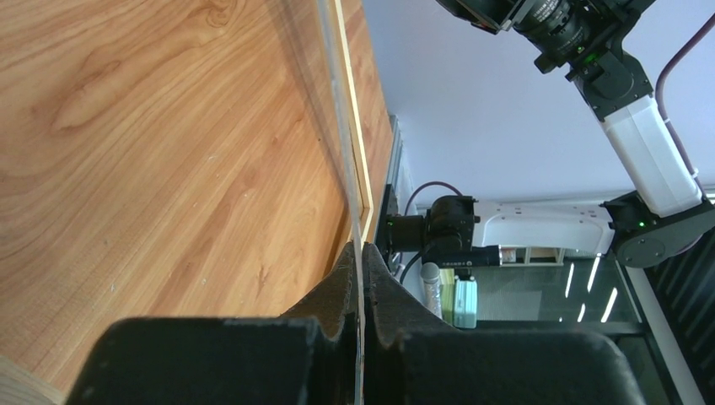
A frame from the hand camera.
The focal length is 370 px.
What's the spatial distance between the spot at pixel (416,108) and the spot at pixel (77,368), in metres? 0.753 m
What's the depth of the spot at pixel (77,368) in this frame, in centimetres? 14.1 cm
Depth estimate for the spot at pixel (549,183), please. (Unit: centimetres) 89.2 cm
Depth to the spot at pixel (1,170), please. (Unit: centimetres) 12.2 cm
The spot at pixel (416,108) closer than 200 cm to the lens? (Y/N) Y
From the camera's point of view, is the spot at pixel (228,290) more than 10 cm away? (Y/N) Y
